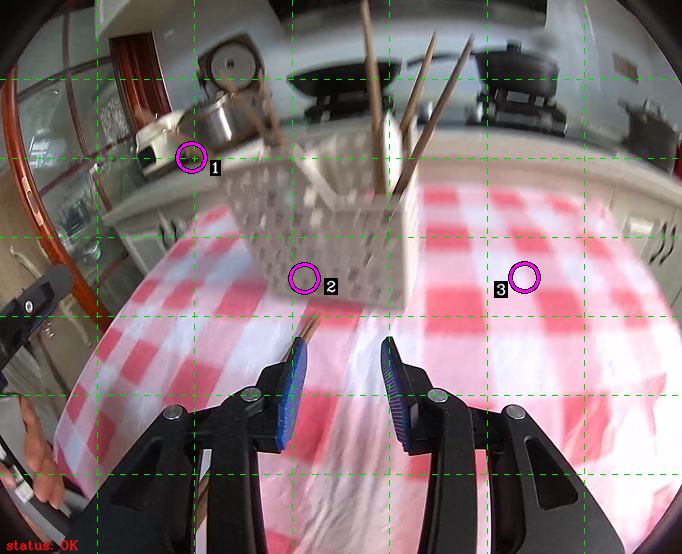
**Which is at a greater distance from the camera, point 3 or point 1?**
point 1

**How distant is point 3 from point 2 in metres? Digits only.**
0.223

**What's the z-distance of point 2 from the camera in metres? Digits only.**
0.235

